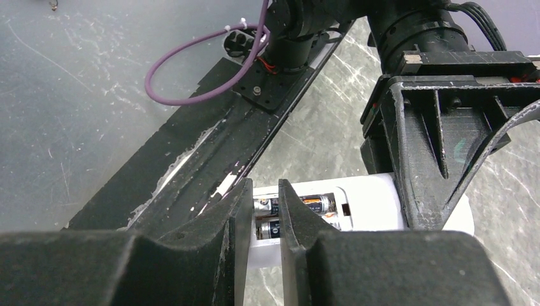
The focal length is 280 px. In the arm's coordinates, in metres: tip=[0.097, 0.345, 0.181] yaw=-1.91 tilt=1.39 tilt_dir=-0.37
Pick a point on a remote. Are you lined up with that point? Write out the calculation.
Remote: at (376, 204)
Where the gripper would land if lowered vertically: (263, 188)
Offset right in the picture ≈ 0.060 m
Offset up in the picture ≈ -0.010 m
Picture right, in the arm's axes = (cos(yaw), sin(yaw)) = (cos(-1.91), sin(-1.91)) = (-0.333, -0.943)
Picture up, in the arm's axes = (-sin(yaw), cos(yaw)) = (0.943, -0.333)
Move = offset right × picture right + offset up × picture up = 0.060 × (-0.333, -0.943) + (-0.010) × (0.943, -0.333) = (-0.029, -0.053) m
Target = tip + move = (0.097, 0.345) + (-0.029, -0.053) = (0.068, 0.292) m
Distance to move = √((-0.029)² + (-0.053)²) = 0.060 m
Lined up (within 0.02 m)? 0.060 ≥ 0.02, so no
